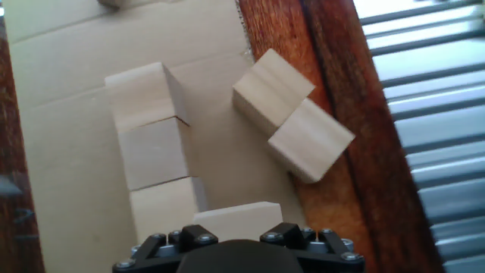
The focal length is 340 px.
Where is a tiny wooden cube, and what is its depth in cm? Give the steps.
Location: (271, 89)
Endpoints: (247, 72), (292, 112)
Size in pixels = sqrt((292 - 247)^2 + (112 - 72)^2) = 60 px
Actual size ≈ 5.9 cm
Depth = focal length * actual size / size in pixels = 340 * 5.9 / 60 = 33.4 cm
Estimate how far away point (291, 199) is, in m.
0.38
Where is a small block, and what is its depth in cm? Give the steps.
Location: (308, 142)
Endpoints: (284, 122), (333, 161)
Size in pixels = sqrt((333 - 284)^2 + (161 - 122)^2) = 63 px
Actual size ≈ 6.0 cm
Depth = focal length * actual size / size in pixels = 340 * 6.0 / 63 = 32.4 cm
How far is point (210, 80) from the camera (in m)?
0.40
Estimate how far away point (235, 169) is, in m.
0.39
